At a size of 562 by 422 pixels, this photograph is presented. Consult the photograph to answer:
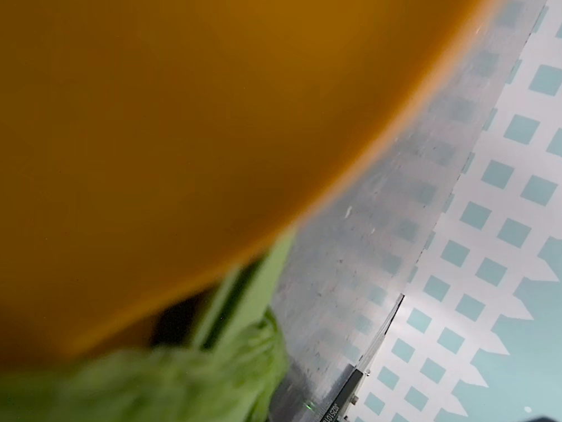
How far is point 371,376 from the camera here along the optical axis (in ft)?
2.26

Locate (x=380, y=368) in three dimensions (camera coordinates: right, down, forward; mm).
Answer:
(168, 256, 681)

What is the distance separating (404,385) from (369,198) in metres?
0.62

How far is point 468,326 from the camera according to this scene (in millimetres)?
600

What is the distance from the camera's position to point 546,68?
1.695 ft

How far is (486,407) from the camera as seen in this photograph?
0.60m

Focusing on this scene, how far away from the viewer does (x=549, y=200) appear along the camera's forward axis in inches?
21.00

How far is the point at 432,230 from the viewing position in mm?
546

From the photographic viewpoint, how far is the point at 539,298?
55.3 cm

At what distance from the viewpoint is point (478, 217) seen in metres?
0.57

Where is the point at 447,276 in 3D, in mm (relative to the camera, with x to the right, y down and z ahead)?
(247, 93, 605)

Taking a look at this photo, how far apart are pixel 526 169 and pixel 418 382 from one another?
34.7cm

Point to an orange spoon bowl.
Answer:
[42,121]

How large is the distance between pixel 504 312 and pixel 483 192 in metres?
0.16
